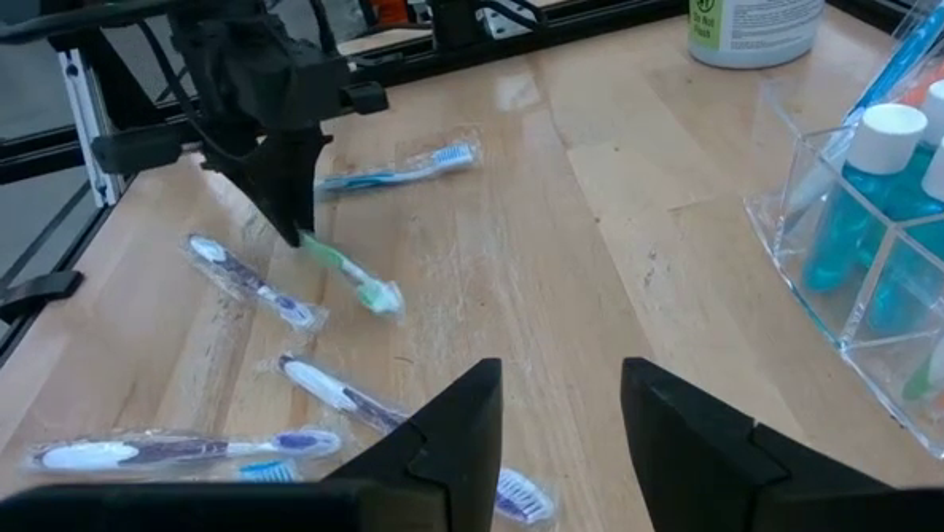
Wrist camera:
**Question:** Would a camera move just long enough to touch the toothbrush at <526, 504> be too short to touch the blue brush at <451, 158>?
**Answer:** Yes.

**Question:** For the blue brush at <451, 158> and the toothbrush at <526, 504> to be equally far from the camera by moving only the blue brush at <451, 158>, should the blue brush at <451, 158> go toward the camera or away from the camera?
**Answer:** Toward the camera.

